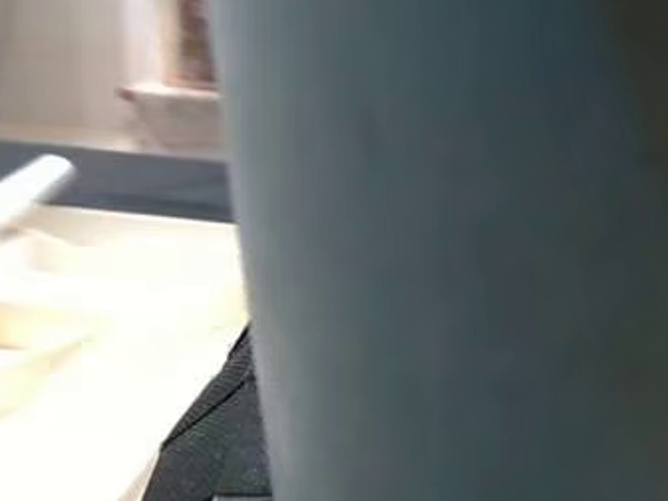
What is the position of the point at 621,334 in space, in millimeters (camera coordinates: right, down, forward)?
(17, 5, 45)

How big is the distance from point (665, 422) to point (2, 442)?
41.6 centimetres

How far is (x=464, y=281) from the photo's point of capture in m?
0.047

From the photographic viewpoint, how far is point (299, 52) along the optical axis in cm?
4.6

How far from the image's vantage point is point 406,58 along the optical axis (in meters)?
0.042

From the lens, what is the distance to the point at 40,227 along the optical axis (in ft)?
2.084

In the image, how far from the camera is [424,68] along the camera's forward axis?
4.2cm

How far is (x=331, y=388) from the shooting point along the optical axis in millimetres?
56

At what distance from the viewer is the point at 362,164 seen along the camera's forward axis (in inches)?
1.83

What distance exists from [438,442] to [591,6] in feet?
0.096

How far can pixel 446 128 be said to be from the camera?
0.043m

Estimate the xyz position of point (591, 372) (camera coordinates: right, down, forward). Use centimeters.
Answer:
(1.5, 0.7, 4.7)

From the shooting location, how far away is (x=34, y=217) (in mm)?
632

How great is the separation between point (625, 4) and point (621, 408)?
0.079ft

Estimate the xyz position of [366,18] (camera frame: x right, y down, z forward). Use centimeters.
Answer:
(0.2, -1.2, 4.2)
